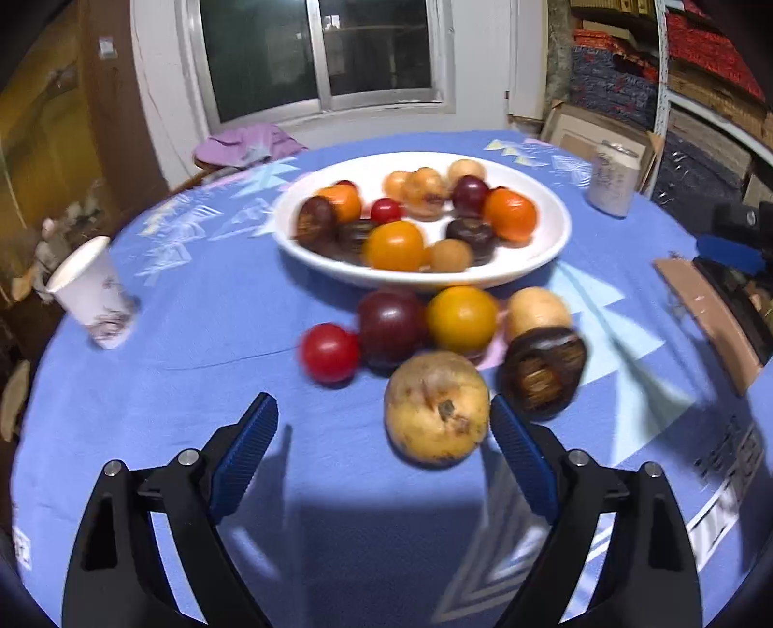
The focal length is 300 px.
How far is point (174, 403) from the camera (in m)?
0.148
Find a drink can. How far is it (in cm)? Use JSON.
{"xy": [611, 181], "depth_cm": 24.6}
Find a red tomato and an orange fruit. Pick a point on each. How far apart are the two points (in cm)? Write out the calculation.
Red tomato: at (330, 352), depth ~ 14.0 cm
Orange fruit: at (462, 318), depth ~ 13.8 cm
Difference across the image ~ 6.5 cm
Depth difference = 14.0 - 13.8 = 0.2 cm
Straight-line distance = sqrt(difference across the image**2 + depth difference**2) = sqrt(6.5**2 + 0.2**2) = 6.5 cm
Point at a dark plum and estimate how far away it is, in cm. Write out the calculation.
Pixel: (391, 323)
Opposite edges: (358, 334), (427, 325)
Size in pixels = sqrt((427 - 358)**2 + (334 - 325)**2) = 70 px
True size ~ 3.3 cm
Depth = focal length * true size / size in pixels = 300 * 3.3 / 70 = 14.1 cm
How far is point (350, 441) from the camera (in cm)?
13.2
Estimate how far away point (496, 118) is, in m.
1.151
